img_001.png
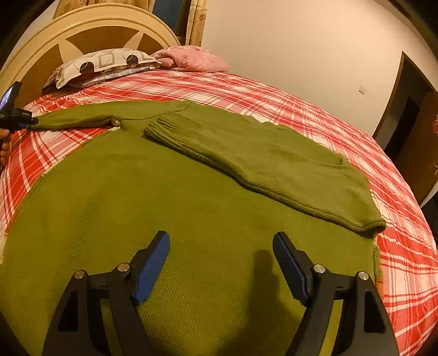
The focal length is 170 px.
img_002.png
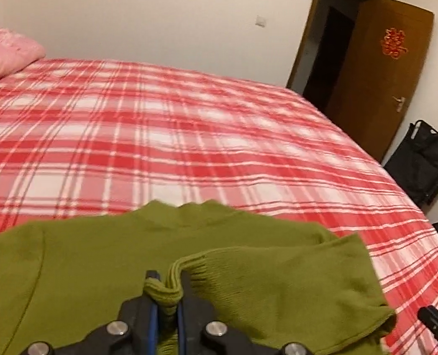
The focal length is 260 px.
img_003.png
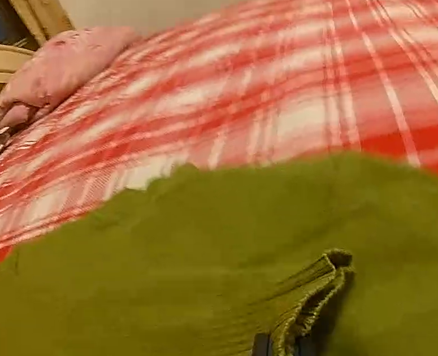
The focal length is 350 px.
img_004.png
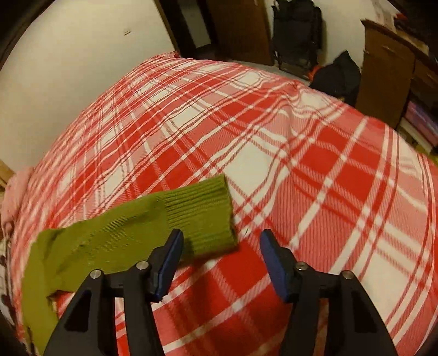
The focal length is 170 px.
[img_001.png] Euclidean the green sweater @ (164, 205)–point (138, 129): 0.14 metres
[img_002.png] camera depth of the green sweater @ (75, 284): 0.17 metres
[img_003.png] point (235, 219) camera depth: 0.20 metres
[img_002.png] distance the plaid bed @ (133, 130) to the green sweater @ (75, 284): 0.32 metres
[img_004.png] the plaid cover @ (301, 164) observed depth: 0.16 metres
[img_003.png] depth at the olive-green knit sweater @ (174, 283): 0.18 metres
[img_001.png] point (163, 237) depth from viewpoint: 0.10 metres
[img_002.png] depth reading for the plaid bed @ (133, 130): 0.43 metres
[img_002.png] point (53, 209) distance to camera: 0.23 metres
